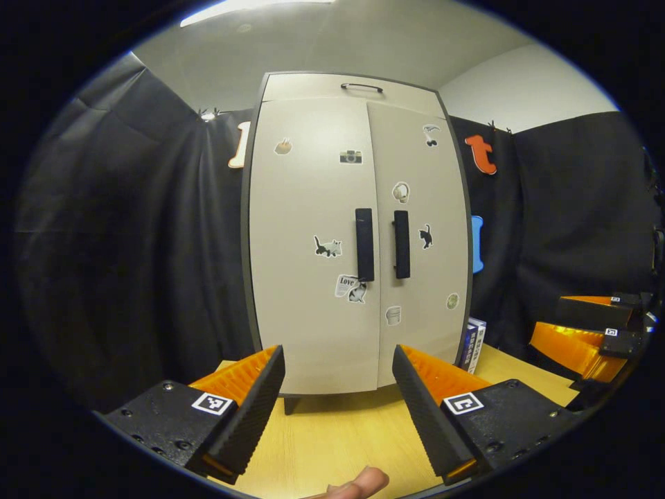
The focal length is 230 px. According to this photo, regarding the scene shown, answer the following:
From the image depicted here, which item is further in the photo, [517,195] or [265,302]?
[517,195]

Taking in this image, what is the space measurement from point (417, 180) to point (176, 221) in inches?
29.42

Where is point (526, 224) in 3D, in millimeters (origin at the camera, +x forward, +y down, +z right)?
(701, -132, 872)

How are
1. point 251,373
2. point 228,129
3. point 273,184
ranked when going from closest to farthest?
point 251,373 → point 273,184 → point 228,129

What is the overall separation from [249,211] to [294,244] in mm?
91

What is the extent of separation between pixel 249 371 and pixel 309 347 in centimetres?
25.8

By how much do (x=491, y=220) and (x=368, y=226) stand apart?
79.5cm

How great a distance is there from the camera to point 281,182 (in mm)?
317

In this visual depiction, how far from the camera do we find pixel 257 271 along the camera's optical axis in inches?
12.68

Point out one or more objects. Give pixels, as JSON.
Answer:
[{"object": "pale shoe cabinet", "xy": [357, 235]}, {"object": "light wooden table", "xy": [346, 436]}]

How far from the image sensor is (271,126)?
1.008 feet

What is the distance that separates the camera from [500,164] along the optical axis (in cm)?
72.4

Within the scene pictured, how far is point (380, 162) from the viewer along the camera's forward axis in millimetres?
340

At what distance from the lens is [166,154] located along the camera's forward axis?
1.704ft

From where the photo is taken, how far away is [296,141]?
0.32 metres

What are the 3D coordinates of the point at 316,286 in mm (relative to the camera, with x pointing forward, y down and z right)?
(335, 65, -24)

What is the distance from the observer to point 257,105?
0.30 m

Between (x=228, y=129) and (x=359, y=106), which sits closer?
(x=359, y=106)
